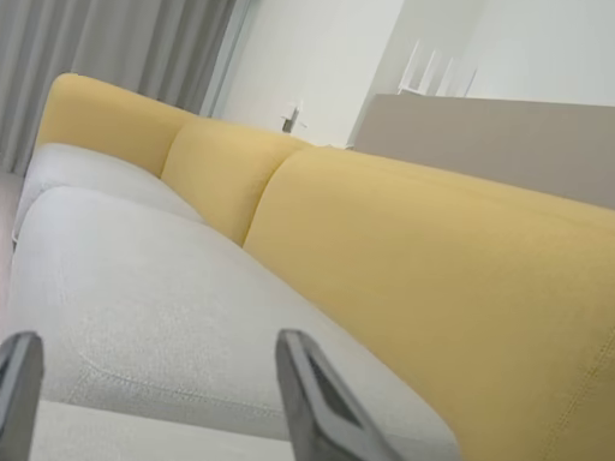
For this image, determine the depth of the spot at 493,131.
5.1 feet.
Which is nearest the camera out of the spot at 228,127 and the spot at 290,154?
The spot at 290,154.
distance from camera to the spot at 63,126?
8.6 feet.
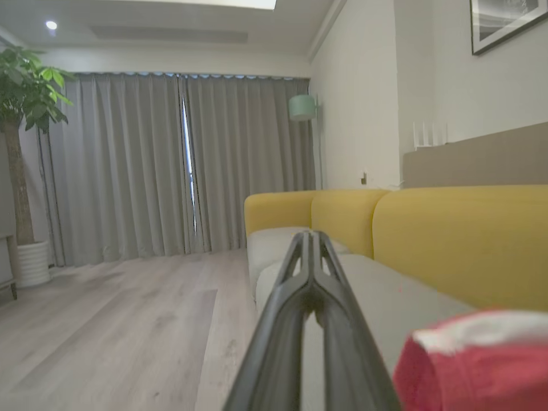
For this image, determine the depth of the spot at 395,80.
5.4 feet.
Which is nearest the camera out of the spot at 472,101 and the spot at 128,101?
The spot at 472,101.
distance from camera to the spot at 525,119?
3.7 feet.
